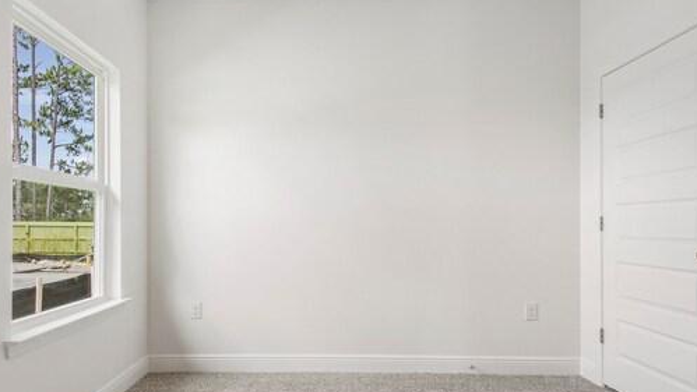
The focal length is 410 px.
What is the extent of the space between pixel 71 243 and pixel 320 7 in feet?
7.22

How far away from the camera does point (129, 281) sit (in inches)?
98.9

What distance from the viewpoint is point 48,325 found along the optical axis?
5.77ft

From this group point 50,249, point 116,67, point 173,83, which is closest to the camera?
point 50,249

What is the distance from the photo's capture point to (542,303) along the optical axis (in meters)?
2.90

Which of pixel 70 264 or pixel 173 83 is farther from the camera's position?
pixel 173 83

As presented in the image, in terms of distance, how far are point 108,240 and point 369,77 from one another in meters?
2.02

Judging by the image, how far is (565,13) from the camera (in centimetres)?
301

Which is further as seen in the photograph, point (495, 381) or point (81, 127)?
point (495, 381)

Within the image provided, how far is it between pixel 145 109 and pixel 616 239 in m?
3.14

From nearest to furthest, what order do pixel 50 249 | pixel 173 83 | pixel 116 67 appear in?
pixel 50 249
pixel 116 67
pixel 173 83

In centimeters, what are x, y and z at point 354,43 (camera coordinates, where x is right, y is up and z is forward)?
(3, 106, 295)

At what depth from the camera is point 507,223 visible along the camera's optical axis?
9.60 feet

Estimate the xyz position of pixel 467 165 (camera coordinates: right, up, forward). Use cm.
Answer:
(80, 21, 293)

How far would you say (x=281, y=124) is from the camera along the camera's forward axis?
2.88m

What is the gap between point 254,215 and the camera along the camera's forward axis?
2.85 m

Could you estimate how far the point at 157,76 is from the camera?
2.86m

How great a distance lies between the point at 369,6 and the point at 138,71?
164cm

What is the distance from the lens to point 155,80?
286 cm

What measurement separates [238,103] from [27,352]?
75.4 inches

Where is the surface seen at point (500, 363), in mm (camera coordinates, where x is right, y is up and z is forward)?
(1026, -1144, 2857)

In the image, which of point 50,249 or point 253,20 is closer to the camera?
point 50,249

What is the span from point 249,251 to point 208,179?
584mm
